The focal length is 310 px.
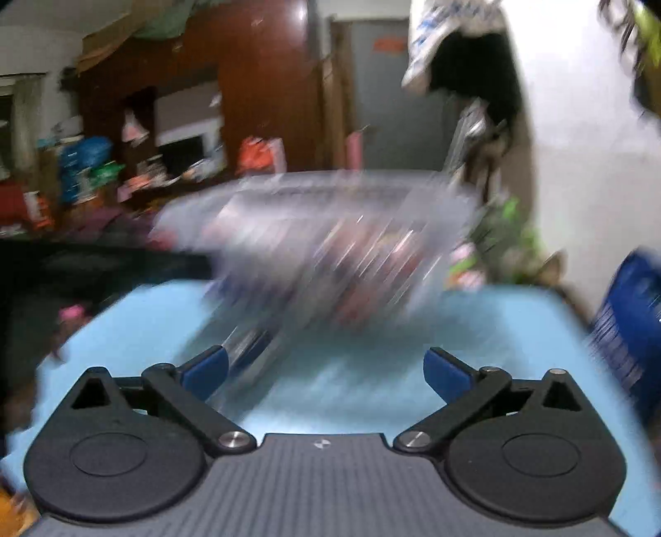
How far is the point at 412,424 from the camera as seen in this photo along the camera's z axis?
0.187 meters

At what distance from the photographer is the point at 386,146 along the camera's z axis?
2476 millimetres

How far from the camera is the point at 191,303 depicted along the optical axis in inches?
14.26

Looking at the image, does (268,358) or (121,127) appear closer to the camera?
(268,358)

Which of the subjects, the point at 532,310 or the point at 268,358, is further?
the point at 532,310

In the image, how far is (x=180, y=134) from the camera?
2804 mm

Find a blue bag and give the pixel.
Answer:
(632, 322)

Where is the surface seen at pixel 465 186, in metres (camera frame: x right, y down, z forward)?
(0.803, -0.517, 1.607)

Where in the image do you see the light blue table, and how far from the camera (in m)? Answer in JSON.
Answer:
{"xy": [496, 331], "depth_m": 0.273}

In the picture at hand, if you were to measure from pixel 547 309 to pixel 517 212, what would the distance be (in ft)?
1.486

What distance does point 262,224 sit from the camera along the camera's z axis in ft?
0.771

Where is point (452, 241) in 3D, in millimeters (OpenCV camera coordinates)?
(96, -27, 221)

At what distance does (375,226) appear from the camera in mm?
220

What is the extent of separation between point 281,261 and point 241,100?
8.056ft

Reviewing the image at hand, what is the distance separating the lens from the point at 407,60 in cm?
210.8

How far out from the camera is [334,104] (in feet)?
7.866

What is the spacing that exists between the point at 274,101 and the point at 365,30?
1.082 metres

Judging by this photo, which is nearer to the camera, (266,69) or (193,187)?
(266,69)

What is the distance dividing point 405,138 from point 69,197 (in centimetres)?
336.2
